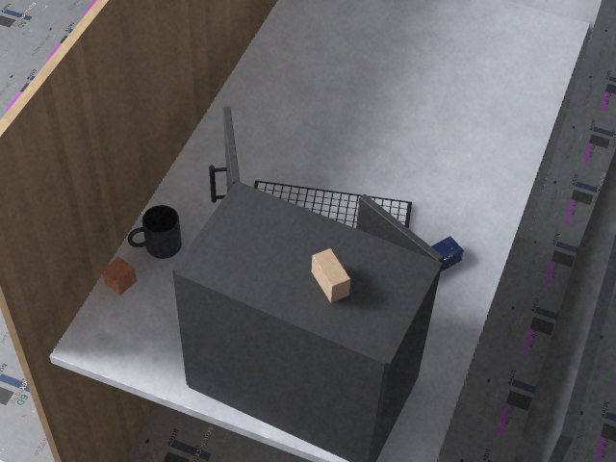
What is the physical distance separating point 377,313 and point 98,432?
1222 millimetres

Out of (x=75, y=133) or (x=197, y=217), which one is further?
(x=197, y=217)

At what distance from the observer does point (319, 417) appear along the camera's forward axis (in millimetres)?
1948

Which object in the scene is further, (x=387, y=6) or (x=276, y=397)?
(x=387, y=6)

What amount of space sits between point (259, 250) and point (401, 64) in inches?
40.12

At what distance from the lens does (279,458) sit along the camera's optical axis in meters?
3.033

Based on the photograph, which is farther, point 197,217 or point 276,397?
point 197,217

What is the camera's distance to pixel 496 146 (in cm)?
253.4

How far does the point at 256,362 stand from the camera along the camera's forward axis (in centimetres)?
190.6

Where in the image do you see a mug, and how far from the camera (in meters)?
(159, 232), 2.343 meters

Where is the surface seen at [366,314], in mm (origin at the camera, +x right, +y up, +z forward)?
(96, -138, 1768)

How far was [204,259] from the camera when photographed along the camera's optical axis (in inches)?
71.99

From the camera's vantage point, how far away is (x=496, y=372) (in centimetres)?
322.8

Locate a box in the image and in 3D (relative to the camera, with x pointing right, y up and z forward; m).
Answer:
(330, 275), at (0.037, -0.073, 1.756)

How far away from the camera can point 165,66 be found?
2394 mm

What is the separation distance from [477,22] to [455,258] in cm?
80.1

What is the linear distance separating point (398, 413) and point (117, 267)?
65.5 cm

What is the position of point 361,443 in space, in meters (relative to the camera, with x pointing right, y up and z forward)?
(0.097, -0.386, 1.946)

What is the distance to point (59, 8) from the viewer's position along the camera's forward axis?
4.191m
